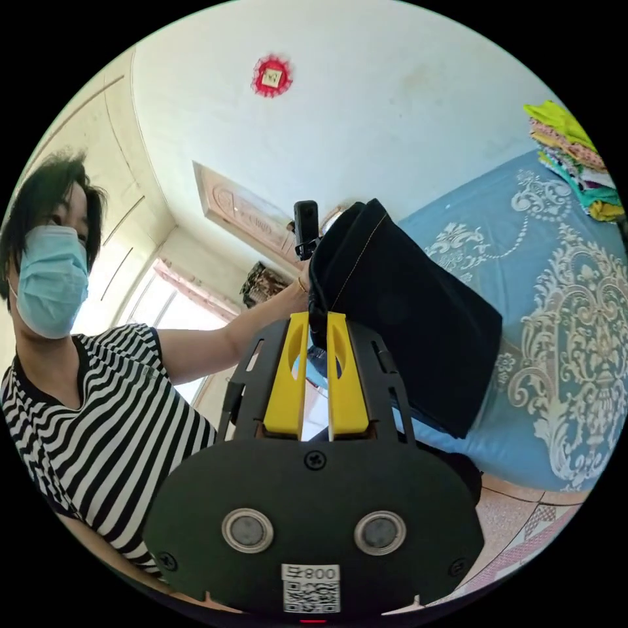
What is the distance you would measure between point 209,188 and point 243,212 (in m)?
0.51

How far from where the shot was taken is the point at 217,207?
177.6cm

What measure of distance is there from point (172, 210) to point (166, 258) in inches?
33.28

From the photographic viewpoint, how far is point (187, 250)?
2.66 m

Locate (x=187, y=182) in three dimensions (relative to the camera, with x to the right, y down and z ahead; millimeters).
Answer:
(-1412, -1482, 1373)

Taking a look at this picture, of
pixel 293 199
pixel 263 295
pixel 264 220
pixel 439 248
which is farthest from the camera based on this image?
pixel 263 295

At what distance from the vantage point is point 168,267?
2.50m

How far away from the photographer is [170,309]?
274.8 cm

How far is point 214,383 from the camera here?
2761mm

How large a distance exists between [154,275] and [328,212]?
3460 millimetres

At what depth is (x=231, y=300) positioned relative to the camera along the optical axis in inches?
113.88

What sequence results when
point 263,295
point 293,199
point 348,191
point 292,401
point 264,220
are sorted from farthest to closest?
point 263,295 → point 264,220 → point 293,199 → point 348,191 → point 292,401

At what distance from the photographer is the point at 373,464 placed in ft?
0.14

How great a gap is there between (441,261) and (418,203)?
19.33 inches

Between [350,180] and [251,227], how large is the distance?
1.43m

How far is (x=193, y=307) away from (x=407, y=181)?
3460 mm

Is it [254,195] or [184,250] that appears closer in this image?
[254,195]

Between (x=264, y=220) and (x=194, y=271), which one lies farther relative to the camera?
(x=194, y=271)

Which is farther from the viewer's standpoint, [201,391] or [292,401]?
[201,391]

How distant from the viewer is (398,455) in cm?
4.4

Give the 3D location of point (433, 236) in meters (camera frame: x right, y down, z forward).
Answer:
(0.438, -0.308, 0.572)

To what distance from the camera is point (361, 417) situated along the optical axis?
0.06m

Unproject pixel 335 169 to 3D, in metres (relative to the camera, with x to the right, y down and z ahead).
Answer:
(0.099, -0.804, 0.805)
